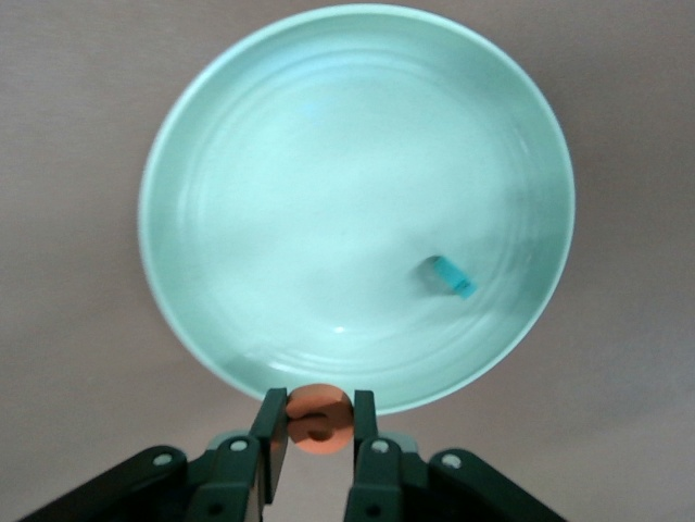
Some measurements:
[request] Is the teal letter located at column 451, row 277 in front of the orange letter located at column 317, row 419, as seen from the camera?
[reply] nope
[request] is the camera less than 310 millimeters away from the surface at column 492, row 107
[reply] yep
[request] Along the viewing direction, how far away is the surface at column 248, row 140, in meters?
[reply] approximately 0.189 meters
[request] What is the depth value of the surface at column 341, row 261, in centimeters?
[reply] approximately 22.0 centimeters
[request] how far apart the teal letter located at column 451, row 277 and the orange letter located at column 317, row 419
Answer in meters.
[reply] approximately 0.105 meters
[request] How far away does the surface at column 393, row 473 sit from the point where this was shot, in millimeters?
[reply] approximately 106 millimeters
